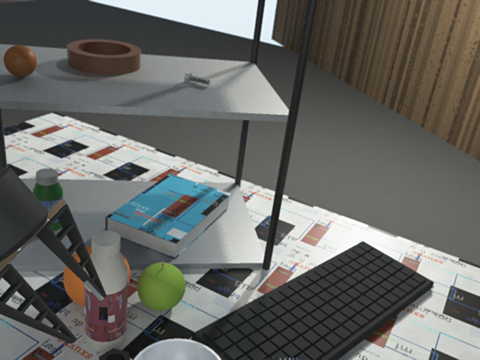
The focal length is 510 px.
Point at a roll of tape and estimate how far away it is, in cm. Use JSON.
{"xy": [103, 61], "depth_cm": 71.1}
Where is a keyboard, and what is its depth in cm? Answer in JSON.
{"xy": [319, 310], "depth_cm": 67.6}
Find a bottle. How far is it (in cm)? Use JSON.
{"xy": [114, 307], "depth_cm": 56.8}
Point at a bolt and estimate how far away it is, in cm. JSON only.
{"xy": [196, 79], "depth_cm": 72.6}
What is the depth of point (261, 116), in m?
0.66
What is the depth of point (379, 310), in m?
0.69
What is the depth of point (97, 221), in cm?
81.1
